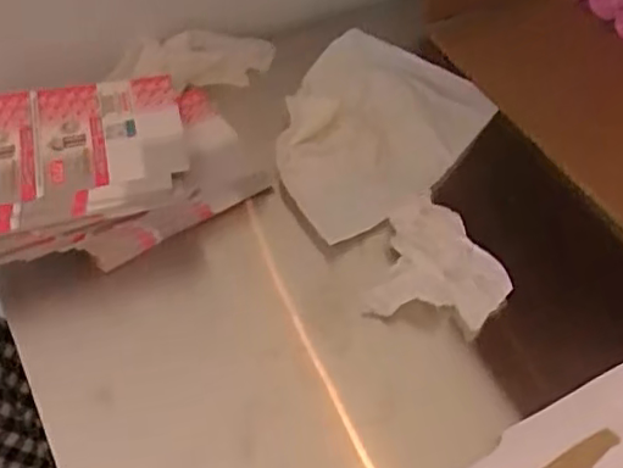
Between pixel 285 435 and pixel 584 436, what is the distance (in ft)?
0.47

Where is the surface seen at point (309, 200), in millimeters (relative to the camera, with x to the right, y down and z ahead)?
(-1, -21, 441)

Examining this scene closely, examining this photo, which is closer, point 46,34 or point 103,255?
point 103,255

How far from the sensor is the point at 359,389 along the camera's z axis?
0.36 m

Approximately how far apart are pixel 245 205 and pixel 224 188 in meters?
0.02

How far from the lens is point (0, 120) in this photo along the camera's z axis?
39.7cm

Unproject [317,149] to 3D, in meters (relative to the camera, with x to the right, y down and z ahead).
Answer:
(0.004, -0.054, 0.454)

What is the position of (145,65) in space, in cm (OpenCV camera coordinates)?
(-11.1, -11.4, 48.7)

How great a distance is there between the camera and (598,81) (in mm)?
542

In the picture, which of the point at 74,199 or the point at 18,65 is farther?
the point at 18,65

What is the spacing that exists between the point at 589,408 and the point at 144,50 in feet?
1.12

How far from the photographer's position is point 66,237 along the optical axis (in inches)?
14.83

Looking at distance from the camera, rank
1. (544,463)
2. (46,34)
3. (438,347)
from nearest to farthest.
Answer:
(544,463)
(438,347)
(46,34)

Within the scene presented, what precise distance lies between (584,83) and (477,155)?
0.15 m

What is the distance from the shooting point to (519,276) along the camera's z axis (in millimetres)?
483

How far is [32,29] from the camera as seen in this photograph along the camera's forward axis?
44.4cm

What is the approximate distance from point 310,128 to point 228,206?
0.08 m

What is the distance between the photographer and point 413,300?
38.1 centimetres

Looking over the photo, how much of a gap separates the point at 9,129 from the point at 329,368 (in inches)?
8.43

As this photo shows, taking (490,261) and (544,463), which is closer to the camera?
(544,463)

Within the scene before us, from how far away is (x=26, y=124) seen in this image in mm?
399

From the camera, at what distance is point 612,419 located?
34.3cm

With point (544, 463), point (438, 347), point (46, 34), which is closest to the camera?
point (544, 463)
